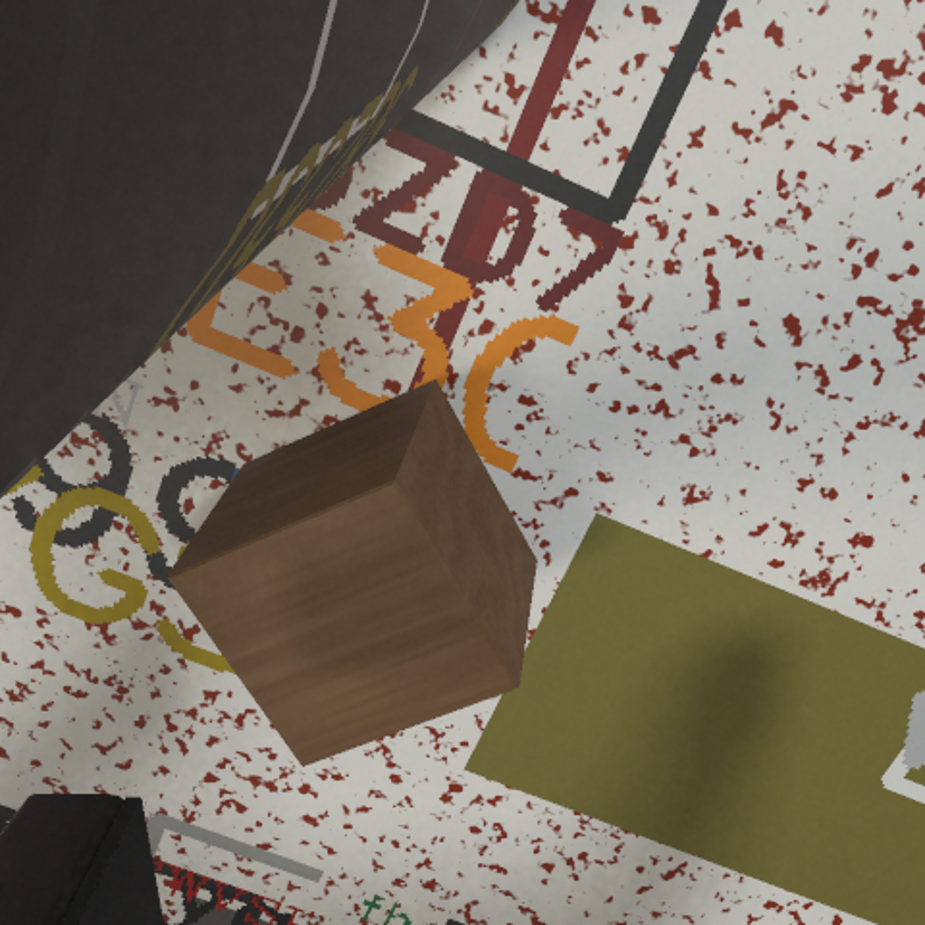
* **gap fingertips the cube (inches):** 1.7
